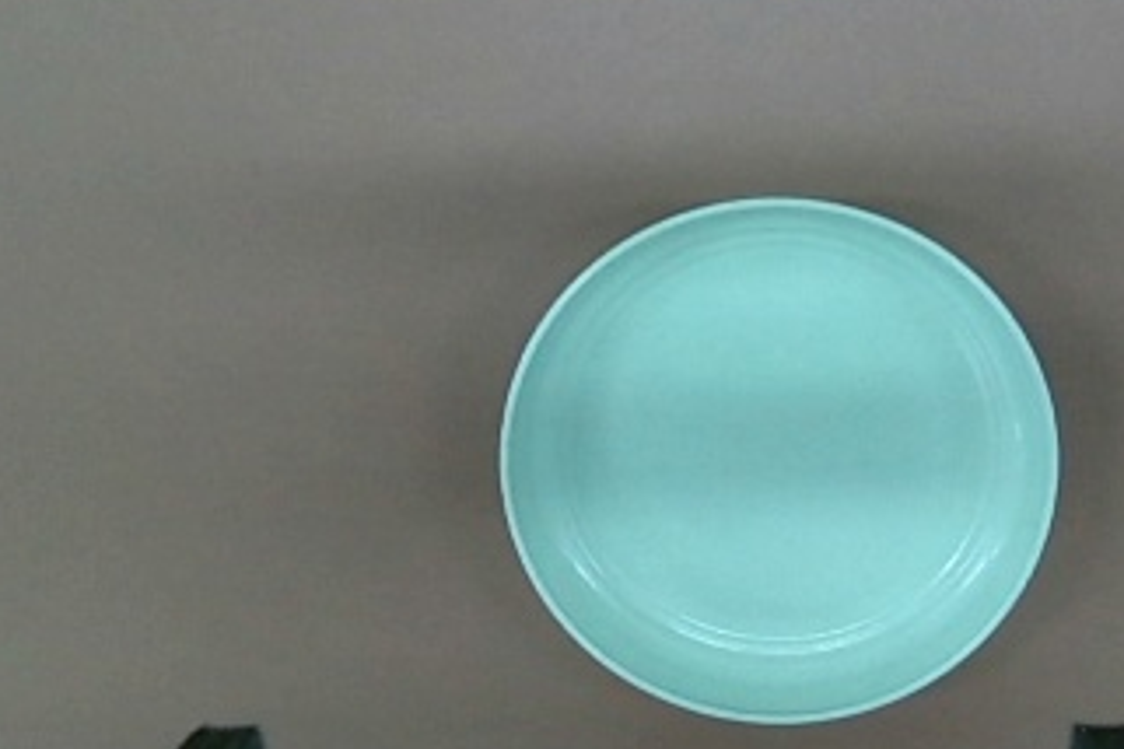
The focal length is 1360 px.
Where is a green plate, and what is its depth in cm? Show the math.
Location: (782, 463)
Opposite edges: (502, 462), (1055, 462)
Apparent size = 1055 − 502 = 553 px
Actual size ≈ 19.6 cm
Depth = focal length × actual size ÷ apparent size = 1360 × 19.6 ÷ 553 = 48.2 cm
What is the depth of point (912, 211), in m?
0.488
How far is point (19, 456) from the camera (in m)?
0.510
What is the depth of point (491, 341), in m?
0.499
